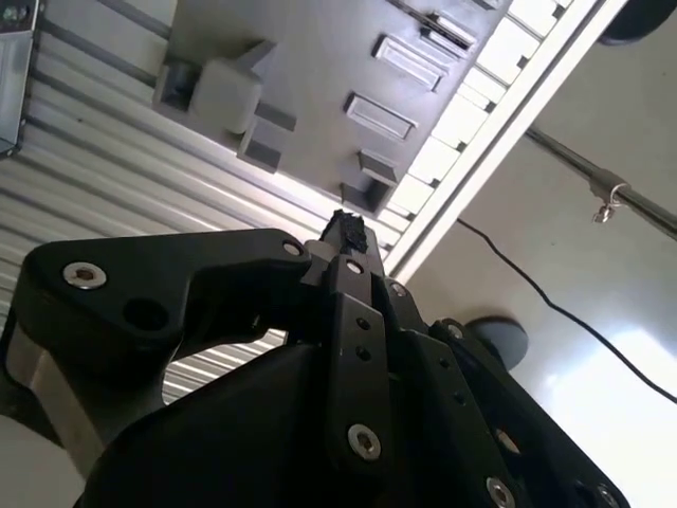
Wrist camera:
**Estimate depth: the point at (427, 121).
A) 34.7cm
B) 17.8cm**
A) 34.7cm

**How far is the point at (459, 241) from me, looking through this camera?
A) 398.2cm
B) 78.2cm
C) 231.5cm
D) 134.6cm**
D) 134.6cm

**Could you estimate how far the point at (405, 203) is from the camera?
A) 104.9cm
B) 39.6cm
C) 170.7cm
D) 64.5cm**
B) 39.6cm

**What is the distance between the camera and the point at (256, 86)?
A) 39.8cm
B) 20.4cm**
B) 20.4cm

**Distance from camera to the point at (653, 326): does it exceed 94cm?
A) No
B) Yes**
B) Yes

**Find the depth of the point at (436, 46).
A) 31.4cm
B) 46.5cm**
A) 31.4cm

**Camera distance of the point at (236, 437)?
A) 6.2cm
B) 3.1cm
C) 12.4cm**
A) 6.2cm

